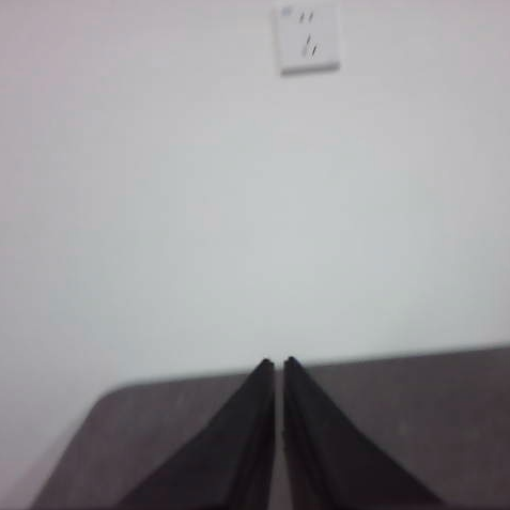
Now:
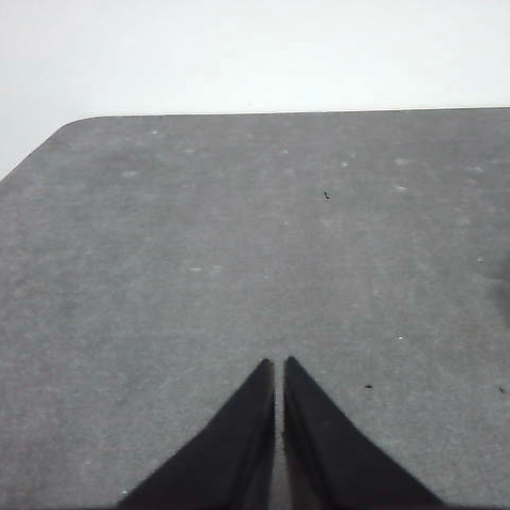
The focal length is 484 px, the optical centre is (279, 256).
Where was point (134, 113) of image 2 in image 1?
[157, 382]
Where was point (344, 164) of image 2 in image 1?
hidden
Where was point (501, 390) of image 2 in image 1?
out of view
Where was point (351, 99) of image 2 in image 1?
[348, 354]
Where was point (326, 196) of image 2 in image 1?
hidden
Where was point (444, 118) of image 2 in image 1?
[433, 367]
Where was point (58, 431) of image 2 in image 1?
out of view
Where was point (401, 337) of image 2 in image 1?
out of view
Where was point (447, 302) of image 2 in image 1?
out of view
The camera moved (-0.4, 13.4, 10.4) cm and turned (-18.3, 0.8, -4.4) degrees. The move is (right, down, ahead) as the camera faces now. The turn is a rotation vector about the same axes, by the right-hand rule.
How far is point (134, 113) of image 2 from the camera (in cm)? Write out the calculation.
Match in image 1: (157, 382)
Lens distortion: small
Corrected for the turn = (157, 382) rotated by (18.3, -0.8, 4.4) degrees = (150, 215)
Parallax in y = 215 − 113 = 102 px
Pixels from centre = 215 − 256 = -41 px
Depth = (focal length × move down − pixels from centre × move ahead) ÷ parallax = (484 × 13.4 − (-41) × 10.4) ÷ 102 = (6485.6 − (-426.4)) ÷ 102 = 6912 ÷ 102 = 67.8 cm
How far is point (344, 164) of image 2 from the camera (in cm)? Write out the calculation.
Match in image 1: hidden, so can't triangulate
Estimated depth ≈ 54.2 cm
